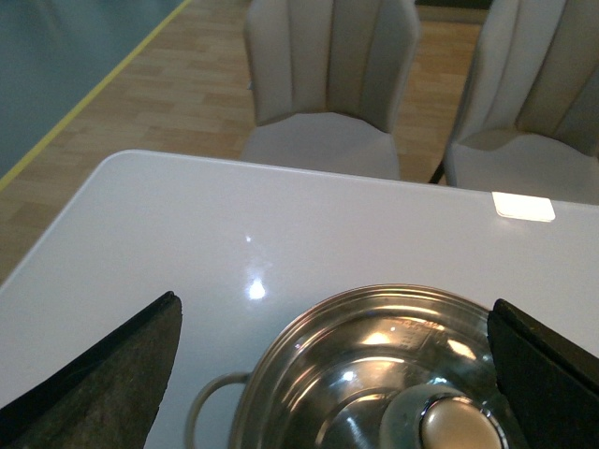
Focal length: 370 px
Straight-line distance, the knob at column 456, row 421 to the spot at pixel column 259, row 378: 12.7 centimetres.
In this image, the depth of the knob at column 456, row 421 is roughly 19.2 centimetres.
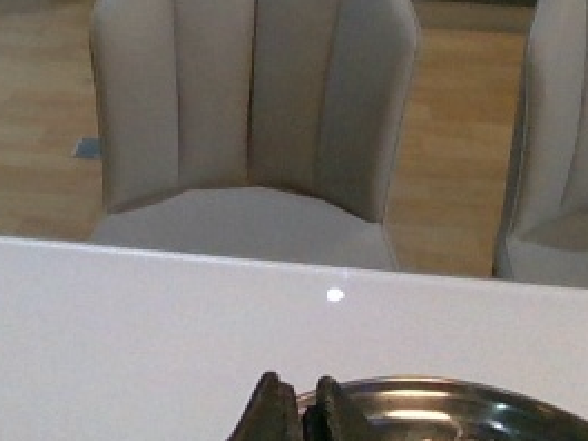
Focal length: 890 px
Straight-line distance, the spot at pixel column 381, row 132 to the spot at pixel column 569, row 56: 27.8 centimetres.
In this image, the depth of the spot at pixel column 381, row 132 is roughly 133.1 centimetres.
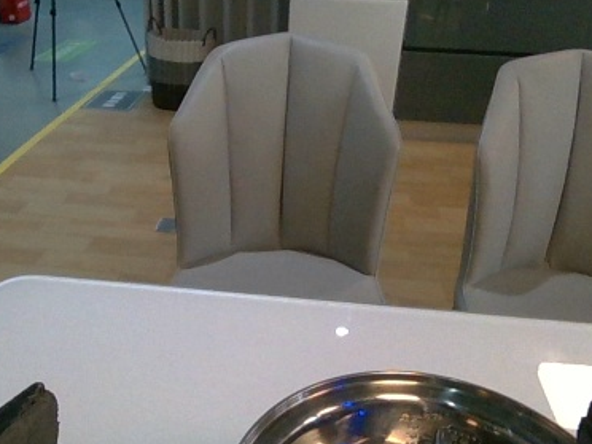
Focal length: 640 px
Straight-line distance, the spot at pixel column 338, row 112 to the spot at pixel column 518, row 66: 36.0 centimetres.
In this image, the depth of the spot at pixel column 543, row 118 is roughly 130.9 centimetres.
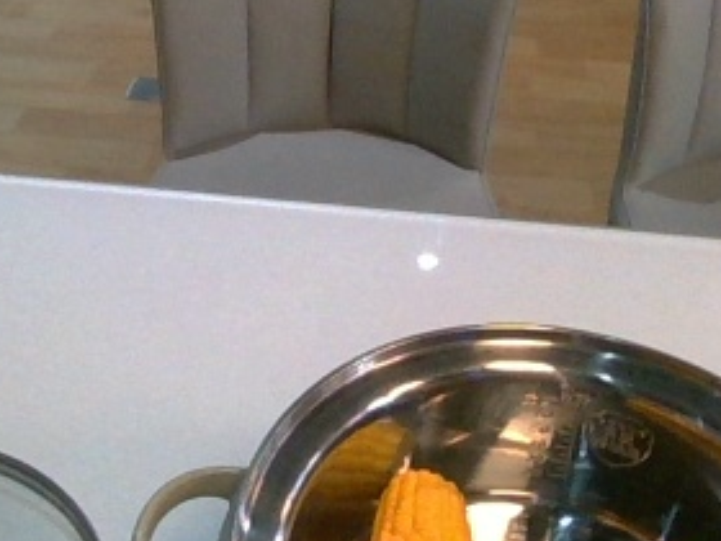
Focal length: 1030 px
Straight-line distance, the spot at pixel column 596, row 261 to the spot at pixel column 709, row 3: 66.0 centimetres.
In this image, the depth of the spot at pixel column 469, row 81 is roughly 133.4 centimetres.
